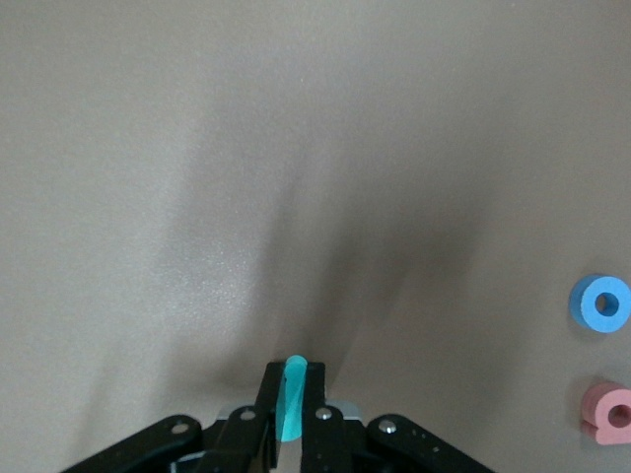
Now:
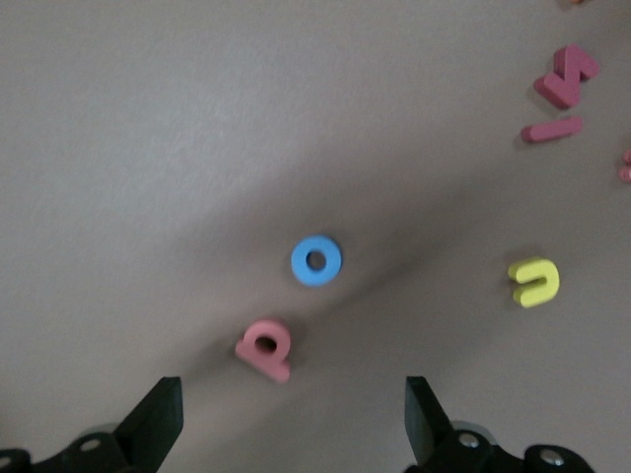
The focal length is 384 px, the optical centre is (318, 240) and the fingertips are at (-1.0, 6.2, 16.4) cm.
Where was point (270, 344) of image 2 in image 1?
[623, 413]
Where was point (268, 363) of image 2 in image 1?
out of view
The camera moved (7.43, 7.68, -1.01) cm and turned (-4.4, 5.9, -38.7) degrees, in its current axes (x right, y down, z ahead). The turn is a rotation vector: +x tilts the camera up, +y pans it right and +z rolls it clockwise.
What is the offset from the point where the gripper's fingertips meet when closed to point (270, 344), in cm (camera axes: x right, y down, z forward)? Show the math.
In image 1: (623, 413)
Lens distortion: small
Corrected for the turn = (623, 413) rotated by (4.4, -5.9, 38.7) degrees = (410, 497)
Shift in y = 497 - 344 = 153 px
Pixels from centre = 497 - 240 = 257 px
Depth = (focal length * move down - pixels from centre * move ahead) / shift = (384 * 7.68 - 257 * (-1.01)) / 153 = (2949.12 - (-259.57)) / 153 = 3208.69 / 153 = 21.0 cm
Right of the camera = (x - centre x) * depth / focal length = (270 - 318) * 21.0 / 384 = -2.6 cm
Down from the camera = (y - centre y) * depth / focal length = (344 - 240) * 21.0 / 384 = 5.7 cm
Offset = (right, down, depth) - fingertips = (-2.6, 5.7, 21.0) - (-1.0, 6.2, 16.4) = (-1.6, -0.5, 4.6) cm
Between the fingers? no
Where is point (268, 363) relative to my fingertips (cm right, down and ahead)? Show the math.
In image 1: out of view, so can't triangulate
Depth ~ 19.8 cm
Right of the camera = (x - centre x) * depth / focal length = (268 - 318) * 19.8 / 384 = -2.6 cm
Down from the camera = (y - centre y) * depth / focal length = (363 - 240) * 19.8 / 384 = 6.3 cm
Offset = (right, down, depth) - fingertips = (-2.6, 6.3, 19.8) - (-1.0, 6.2, 16.4) = (-1.6, 0.1, 3.4) cm
Between the fingers? no
